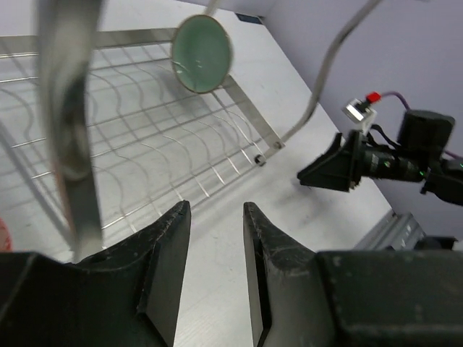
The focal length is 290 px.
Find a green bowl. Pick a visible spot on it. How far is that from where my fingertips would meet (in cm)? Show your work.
Where the fingertips would meet: pixel (215, 208), depth ≈ 14.9 cm
Green bowl: pixel (201, 46), depth ≈ 48.8 cm
Ahead = object depth - fingertip depth = 48.8 - 14.9 = 33.9 cm
Right of the fingertips ≈ -3.7 cm
Down from the fingertips ≈ -24.0 cm
Distance = √(ahead² + right² + down²) = √(33.9² + (-3.7)² + (-24.0)²) = 41.7 cm
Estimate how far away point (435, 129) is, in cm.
42.3
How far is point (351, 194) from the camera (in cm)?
68.9
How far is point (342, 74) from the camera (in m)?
0.799
